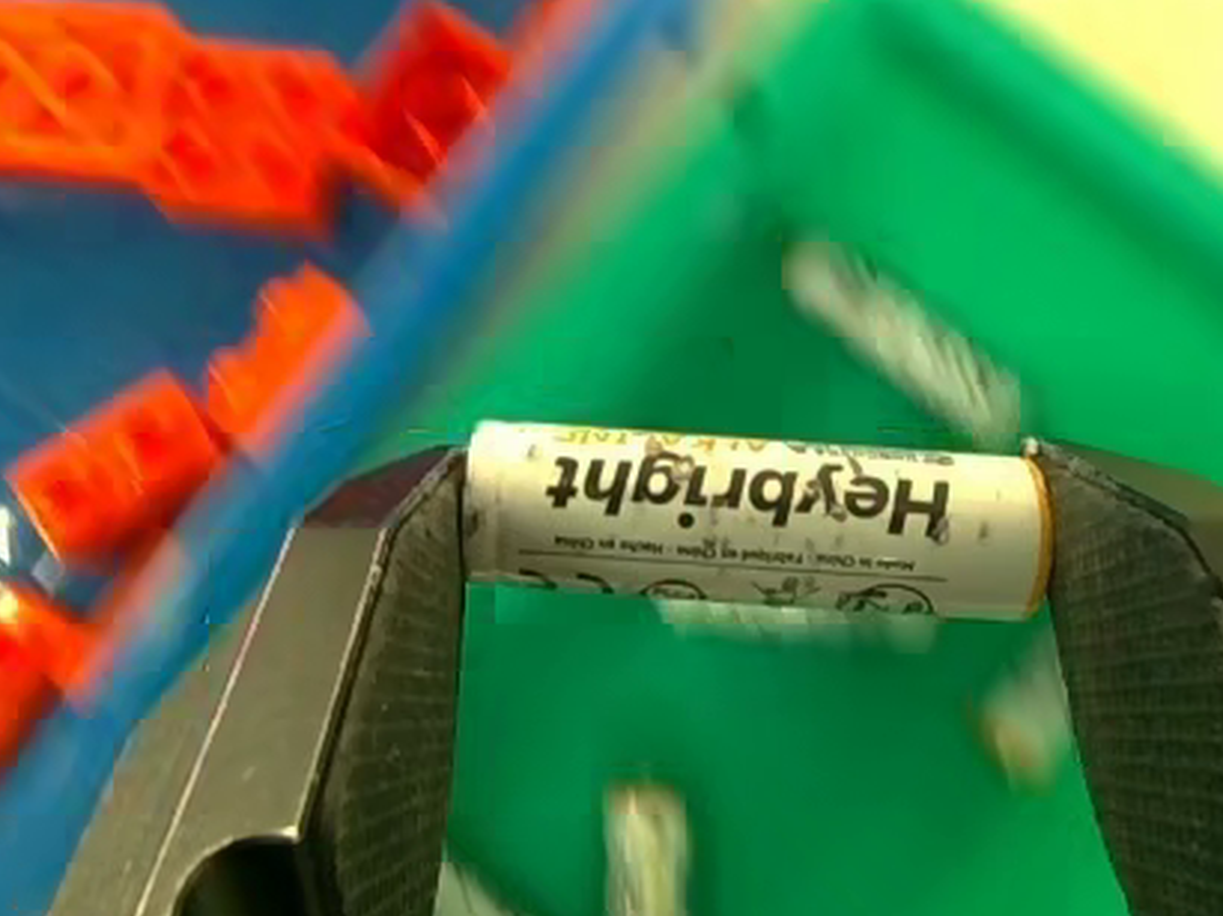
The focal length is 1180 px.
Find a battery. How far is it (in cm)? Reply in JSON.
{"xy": [753, 517], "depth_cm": 9.6}
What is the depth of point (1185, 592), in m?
0.073
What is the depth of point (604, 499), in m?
0.098
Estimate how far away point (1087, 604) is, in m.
0.089
